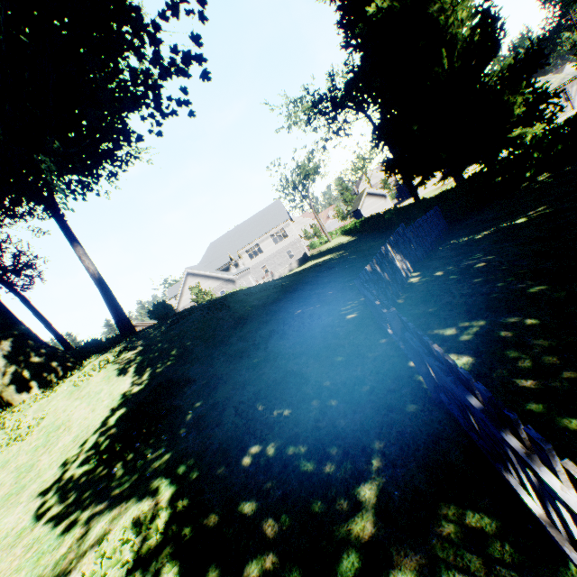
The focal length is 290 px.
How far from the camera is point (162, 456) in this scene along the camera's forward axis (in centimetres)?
499

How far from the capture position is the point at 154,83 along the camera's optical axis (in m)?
11.9

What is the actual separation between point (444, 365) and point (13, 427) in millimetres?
13839

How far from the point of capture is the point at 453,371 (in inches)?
78.1

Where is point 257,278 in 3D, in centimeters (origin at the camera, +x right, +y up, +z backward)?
(-541, 180, -5022)

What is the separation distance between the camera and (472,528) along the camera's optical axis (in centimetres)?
217

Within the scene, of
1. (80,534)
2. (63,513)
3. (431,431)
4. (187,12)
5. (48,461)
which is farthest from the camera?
(187,12)

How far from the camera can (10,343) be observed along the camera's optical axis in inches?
489

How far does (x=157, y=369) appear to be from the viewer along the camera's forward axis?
9609 millimetres

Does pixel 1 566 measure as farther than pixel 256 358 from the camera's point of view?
No

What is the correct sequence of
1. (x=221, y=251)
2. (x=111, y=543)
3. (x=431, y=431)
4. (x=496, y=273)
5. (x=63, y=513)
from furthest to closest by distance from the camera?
(x=221, y=251)
(x=496, y=273)
(x=63, y=513)
(x=111, y=543)
(x=431, y=431)

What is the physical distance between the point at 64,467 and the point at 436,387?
7885 mm

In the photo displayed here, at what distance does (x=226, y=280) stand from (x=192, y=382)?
3350 cm

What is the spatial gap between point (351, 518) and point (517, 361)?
262 centimetres

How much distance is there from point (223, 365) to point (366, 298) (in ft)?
14.5

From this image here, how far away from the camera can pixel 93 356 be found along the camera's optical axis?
1370 centimetres

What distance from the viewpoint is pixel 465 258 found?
26.0 feet

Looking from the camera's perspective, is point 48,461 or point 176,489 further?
point 48,461

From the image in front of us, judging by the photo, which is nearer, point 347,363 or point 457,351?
point 457,351

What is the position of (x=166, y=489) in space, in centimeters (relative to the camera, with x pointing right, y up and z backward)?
(-174, -288, -412)

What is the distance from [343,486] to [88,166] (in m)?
18.8

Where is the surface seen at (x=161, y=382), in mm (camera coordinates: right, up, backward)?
(-3633, -2702, -8273)

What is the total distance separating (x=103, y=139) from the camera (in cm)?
1486
